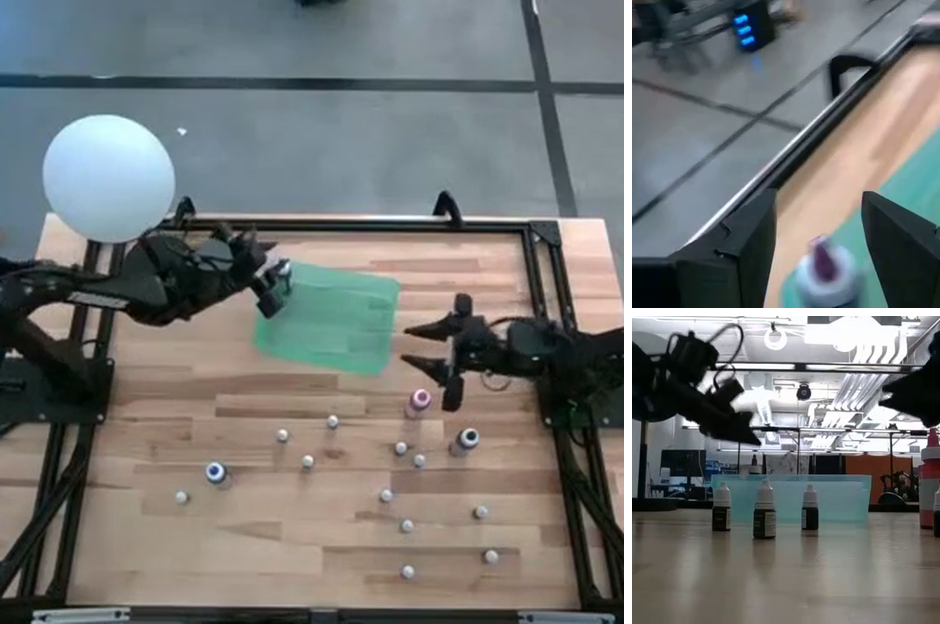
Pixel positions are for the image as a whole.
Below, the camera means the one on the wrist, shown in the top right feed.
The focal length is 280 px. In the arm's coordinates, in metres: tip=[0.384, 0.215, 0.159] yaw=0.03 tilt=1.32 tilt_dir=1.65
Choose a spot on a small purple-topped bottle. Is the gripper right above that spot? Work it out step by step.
Small purple-topped bottle: at (823, 270)
Where the gripper would land: (840, 279)
Offset right in the image ≈ -0.007 m
Offset up in the image ≈ 0.001 m
Image right, in the arm's axes = (cos(yaw), sin(yaw)) = (cos(0.03), sin(0.03)) = (1.000, 0.030)
Image up, in the arm's axes = (-sin(yaw), cos(yaw)) = (-0.030, 1.000)
Move = offset right × image right + offset up × image up = -0.007 × (1.000, 0.030) + 0.001 × (-0.030, 1.000) = (-0.007, 0.001) m
New position = tip + move = (0.384, 0.215) + (-0.007, 0.001) = (0.377, 0.216) m
Length of the move = √((-0.007)² + 0.001²) = 0.007 m
Lined up (within 0.02 m)? 0.007 < 0.02, so yes
